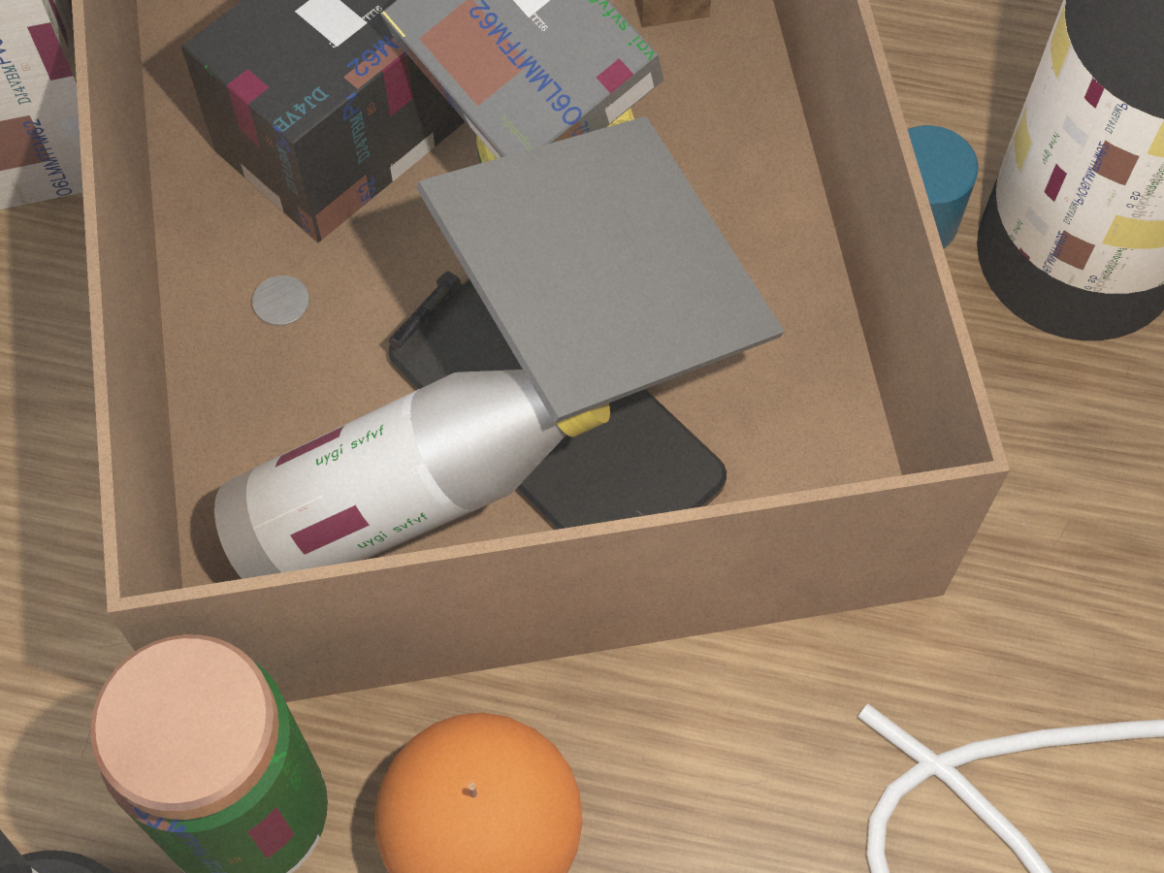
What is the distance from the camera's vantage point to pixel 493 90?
68.2cm

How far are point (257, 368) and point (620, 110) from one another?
18.6 centimetres

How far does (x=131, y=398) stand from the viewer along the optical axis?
2.134 feet

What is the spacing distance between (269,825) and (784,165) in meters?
0.371

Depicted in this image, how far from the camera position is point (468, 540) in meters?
0.708

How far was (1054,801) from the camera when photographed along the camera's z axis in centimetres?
66.6

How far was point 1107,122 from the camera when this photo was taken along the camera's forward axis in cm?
62.8

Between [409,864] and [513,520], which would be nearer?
[409,864]

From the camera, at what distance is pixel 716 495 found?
2.338 feet

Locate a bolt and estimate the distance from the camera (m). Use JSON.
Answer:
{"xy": [427, 307], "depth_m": 0.733}

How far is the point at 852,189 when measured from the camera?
0.731 metres

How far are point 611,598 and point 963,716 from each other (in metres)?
0.150

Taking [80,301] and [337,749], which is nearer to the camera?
[337,749]

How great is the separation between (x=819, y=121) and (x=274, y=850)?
38.3cm

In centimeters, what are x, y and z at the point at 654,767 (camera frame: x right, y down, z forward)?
(2.7, 12.5, 67.2)

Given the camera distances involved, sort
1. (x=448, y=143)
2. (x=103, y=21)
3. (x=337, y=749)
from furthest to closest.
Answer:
(x=448, y=143)
(x=103, y=21)
(x=337, y=749)

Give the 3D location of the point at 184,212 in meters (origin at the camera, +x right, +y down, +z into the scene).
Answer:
(-0.173, -0.098, 0.774)

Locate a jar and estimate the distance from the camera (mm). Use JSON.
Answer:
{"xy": [209, 758], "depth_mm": 550}

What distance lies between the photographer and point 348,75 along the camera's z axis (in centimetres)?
71.3
